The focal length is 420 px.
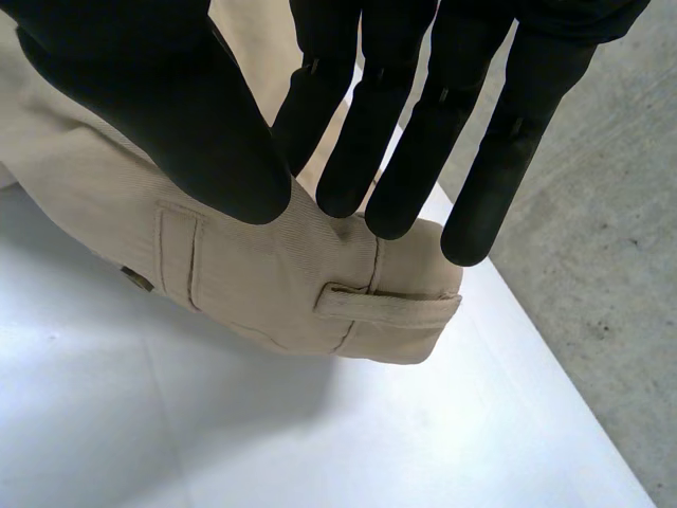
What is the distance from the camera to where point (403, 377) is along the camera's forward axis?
0.34m

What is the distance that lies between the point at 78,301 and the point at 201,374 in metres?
0.08

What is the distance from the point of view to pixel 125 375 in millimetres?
211

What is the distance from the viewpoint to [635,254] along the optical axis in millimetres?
523

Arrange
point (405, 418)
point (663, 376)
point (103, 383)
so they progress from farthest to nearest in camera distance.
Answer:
point (663, 376) > point (405, 418) > point (103, 383)

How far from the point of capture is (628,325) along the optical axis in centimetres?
53.1

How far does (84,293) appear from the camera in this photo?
222 mm

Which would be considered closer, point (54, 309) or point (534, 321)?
point (54, 309)

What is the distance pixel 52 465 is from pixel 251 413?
98mm

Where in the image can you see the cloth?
[276, 287]

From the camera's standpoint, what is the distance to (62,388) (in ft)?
0.63

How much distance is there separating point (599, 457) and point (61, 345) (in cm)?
56.9

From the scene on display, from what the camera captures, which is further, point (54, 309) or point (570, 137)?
point (570, 137)

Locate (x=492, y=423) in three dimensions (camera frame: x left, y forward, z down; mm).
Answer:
(-146, 385, 161)

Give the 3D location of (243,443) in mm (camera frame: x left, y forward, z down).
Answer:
(50, 227, 106)

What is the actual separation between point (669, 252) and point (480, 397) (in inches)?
12.48

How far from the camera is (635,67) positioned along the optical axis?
0.52m

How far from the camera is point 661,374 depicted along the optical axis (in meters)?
0.51
